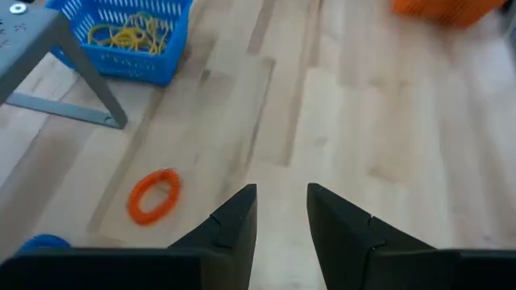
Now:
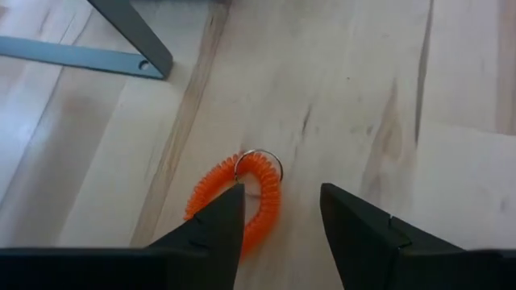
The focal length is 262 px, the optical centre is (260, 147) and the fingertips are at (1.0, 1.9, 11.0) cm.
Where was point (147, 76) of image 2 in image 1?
[110, 125]
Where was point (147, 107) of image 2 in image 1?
[108, 144]
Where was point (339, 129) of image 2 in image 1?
[213, 160]
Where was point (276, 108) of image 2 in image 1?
[182, 148]
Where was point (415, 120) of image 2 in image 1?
[248, 159]
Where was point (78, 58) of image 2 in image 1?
[61, 110]
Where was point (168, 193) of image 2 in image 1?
[115, 194]
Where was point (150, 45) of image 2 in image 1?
[114, 107]
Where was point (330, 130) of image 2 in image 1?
[209, 161]
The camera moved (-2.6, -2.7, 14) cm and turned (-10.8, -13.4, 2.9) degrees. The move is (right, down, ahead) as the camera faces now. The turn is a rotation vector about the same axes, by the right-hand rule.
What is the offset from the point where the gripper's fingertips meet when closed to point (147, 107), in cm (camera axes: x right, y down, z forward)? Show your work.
In image 1: (108, 144)
Lens distortion: small
Corrected for the turn = (108, 144) rotated by (10.8, 13.4, -2.9) degrees = (178, 102)
Disparity in x = 178 − 147 = 31 px
Pixels from centre = 178 − 260 = -82 px
Depth = (focal length × move right − pixels from centre × move ahead) ÷ disparity = (262 × (-2.6) − (-82) × 14) ÷ 31 = (-681.2 − (-1148)) ÷ 31 = 466.8 ÷ 31 = 15.1 cm
Right of the camera = (x − centre x) × depth ÷ focal length = (147 − 260) × 15.1 ÷ 262 = -6.5 cm
Down from the camera = (y − centre y) × depth ÷ focal length = (107 − 147) × 15.1 ÷ 262 = -2.3 cm
Offset = (right, down, depth) − fingertips = (-6.5, -2.3, 15.1) − (1.0, 1.9, 11.0) = (-7.5, -4.2, 4.1) cm
If I closed now, would that point be between the fingertips? no
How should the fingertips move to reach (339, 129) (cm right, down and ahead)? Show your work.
In image 1: (213, 160)
Lens distortion: small
Corrected for the turn = (213, 160) rotated by (10.8, 13.4, -2.9) degrees = (274, 111)
Disparity in x = 274 − 339 = -65 px
Pixels from centre = 274 − 260 = 14 px
Depth = (focal length × move right − pixels from centre × move ahead) ÷ disparity = (262 × (-2.6) − 14 × 14) ÷ (-65) = (-681.2 − 196) ÷ (-65) = -877.2 ÷ (-65) = 13.5 cm
Right of the camera = (x − centre x) × depth ÷ focal length = (339 − 260) × 13.5 ÷ 262 = 4.1 cm
Down from the camera = (y − centre y) × depth ÷ focal length = (129 − 147) × 13.5 ÷ 262 = -0.9 cm
Offset = (right, down, depth) − fingertips = (4.1, -0.9, 13.5) − (1.0, 1.9, 11.0) = (3.1, -2.8, 2.5) cm
If I closed now, would that point be between the fingertips? no
